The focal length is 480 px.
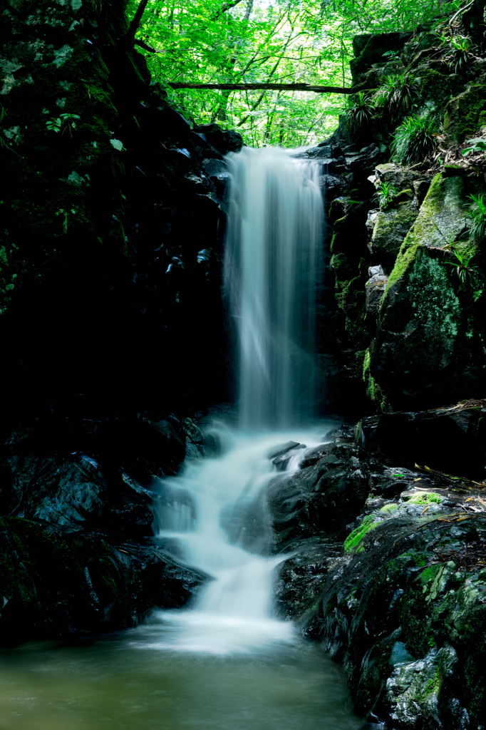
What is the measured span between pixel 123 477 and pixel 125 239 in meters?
3.35

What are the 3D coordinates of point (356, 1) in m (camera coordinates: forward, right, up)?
(11.45, 2.70, 8.63)

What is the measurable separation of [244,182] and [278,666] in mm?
10072

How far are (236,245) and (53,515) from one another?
728cm

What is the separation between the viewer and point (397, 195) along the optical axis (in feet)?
24.9

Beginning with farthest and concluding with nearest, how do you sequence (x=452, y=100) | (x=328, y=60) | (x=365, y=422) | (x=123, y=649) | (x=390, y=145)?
(x=328, y=60) → (x=390, y=145) → (x=452, y=100) → (x=365, y=422) → (x=123, y=649)

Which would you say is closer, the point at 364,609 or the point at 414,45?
the point at 364,609

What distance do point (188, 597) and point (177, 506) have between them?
1.91 m

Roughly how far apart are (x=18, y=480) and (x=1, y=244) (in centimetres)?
280

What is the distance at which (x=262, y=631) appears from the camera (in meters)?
4.54

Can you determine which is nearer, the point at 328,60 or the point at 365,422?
the point at 365,422

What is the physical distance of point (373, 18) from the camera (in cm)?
1188

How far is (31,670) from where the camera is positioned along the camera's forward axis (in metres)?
3.32

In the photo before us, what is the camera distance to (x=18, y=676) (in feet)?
10.5

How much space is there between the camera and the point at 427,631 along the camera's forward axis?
2633mm

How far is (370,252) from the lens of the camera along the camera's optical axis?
8.25 meters

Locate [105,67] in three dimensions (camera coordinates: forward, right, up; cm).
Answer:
(643, -183, 397)

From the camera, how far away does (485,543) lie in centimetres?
313

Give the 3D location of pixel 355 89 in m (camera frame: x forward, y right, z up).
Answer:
(10.74, 2.50, 6.13)

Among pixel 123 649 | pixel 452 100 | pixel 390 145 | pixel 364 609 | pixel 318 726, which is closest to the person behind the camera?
pixel 318 726

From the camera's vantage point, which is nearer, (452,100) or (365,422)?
(365,422)

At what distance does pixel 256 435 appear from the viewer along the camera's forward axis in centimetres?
1022

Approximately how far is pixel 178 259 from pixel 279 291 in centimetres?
275
